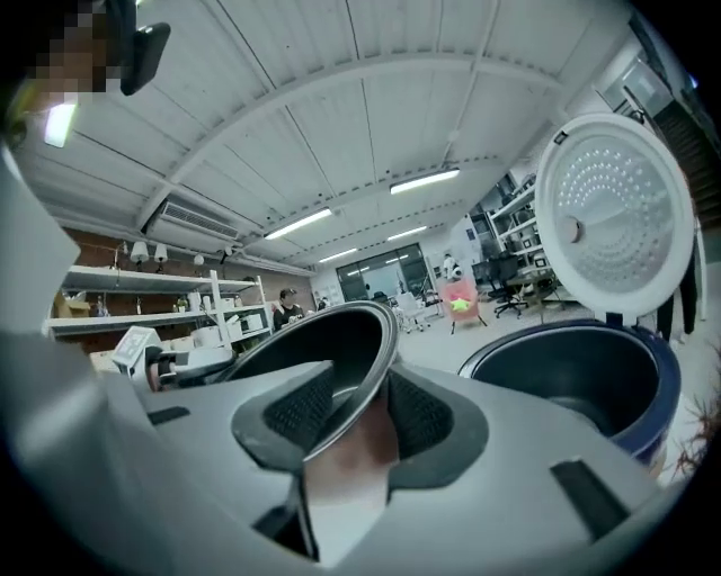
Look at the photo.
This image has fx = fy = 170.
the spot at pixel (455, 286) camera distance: 3.1 metres
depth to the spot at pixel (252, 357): 0.2 metres
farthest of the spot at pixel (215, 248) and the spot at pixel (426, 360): The spot at pixel (215, 248)
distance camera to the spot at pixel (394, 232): 4.8 metres
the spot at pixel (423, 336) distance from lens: 3.1 metres
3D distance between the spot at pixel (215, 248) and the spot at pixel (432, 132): 3.9 metres
